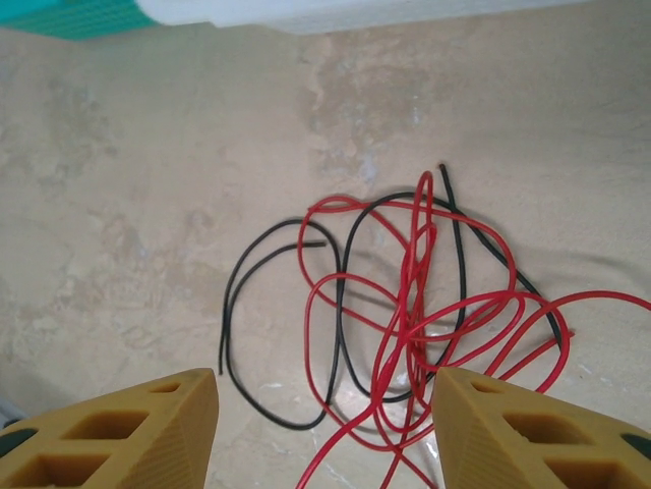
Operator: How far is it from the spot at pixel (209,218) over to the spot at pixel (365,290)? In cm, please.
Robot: I'd say 14.3 centimetres.
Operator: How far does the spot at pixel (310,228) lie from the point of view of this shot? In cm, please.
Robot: About 27.8 centimetres.
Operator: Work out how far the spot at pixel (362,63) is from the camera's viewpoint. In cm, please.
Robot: 26.1 centimetres from the camera.
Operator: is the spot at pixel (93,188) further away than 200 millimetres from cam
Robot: yes
